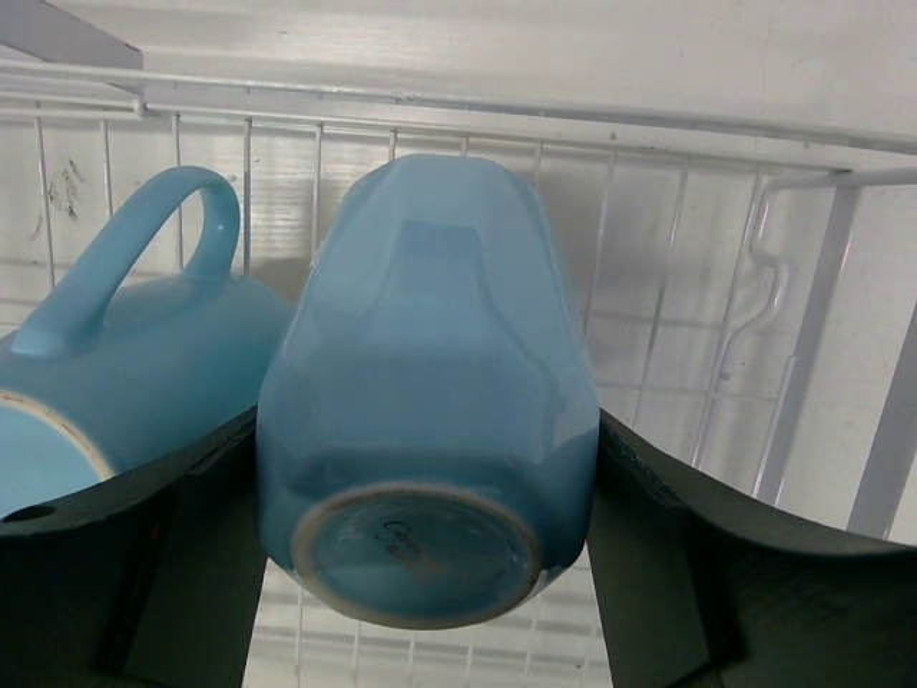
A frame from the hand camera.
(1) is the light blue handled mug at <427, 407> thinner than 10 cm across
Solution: Yes
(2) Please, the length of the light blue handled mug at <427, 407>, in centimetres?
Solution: 11.7 cm
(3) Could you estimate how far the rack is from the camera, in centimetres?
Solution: 24.5 cm
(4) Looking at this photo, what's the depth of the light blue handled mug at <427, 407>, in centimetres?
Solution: 10.1 cm
